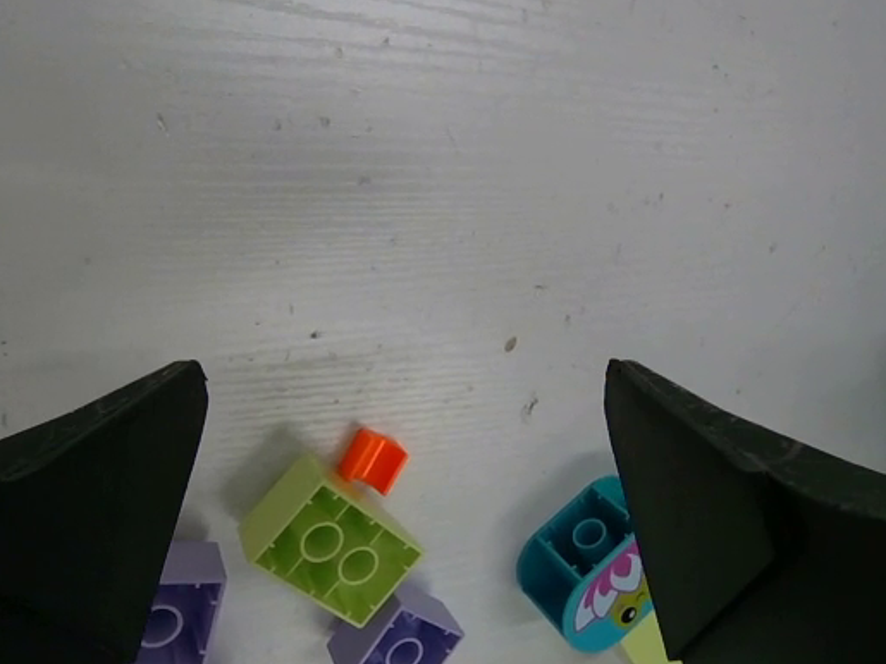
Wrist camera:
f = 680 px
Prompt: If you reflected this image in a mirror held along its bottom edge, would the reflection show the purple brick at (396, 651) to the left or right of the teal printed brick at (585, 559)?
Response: left

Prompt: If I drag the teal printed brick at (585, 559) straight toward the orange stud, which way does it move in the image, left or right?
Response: left

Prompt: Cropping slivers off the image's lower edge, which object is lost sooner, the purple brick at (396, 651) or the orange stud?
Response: the purple brick

